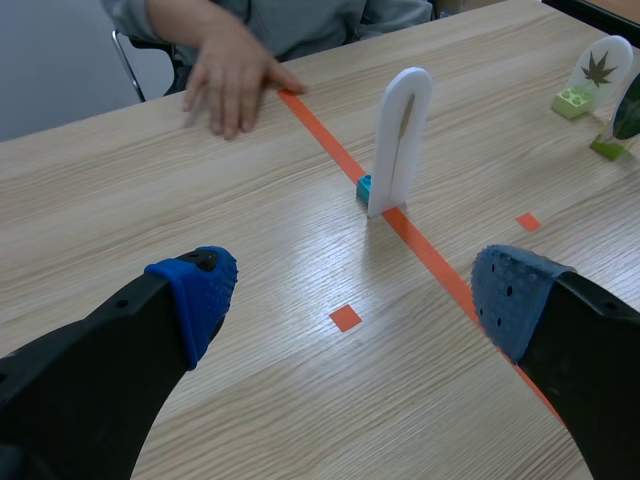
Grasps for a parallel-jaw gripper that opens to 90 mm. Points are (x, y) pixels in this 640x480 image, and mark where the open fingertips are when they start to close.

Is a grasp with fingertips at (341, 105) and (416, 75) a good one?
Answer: No

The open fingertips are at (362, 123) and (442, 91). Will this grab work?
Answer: Yes

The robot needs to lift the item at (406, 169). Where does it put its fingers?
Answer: [[371, 101], [431, 115]]

